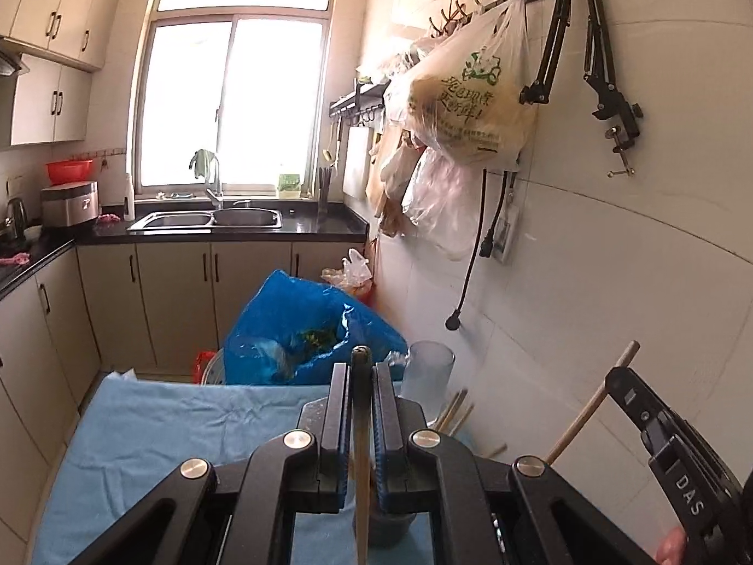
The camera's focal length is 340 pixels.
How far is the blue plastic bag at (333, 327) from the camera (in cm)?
89.2
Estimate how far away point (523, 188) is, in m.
0.570
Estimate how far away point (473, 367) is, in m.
0.737
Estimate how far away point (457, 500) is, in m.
0.054
